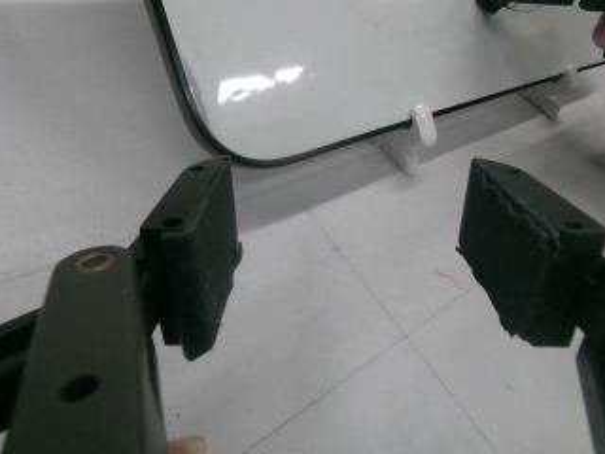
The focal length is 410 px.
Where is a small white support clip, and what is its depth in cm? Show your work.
Location: (403, 142)
Edge pixels: (392, 158), (432, 115)
Size in the image = sqrt((432 - 392)^2 + (158 - 115)^2) = 59 px
Actual size ≈ 3.3 cm
Depth = focal length * actual size / size in the image = 410 * 3.3 / 59 = 22.9 cm
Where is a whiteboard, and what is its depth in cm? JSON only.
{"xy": [307, 72], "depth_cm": 17.9}
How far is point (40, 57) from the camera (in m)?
0.214
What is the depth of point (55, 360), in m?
0.056
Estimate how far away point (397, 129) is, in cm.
21.1
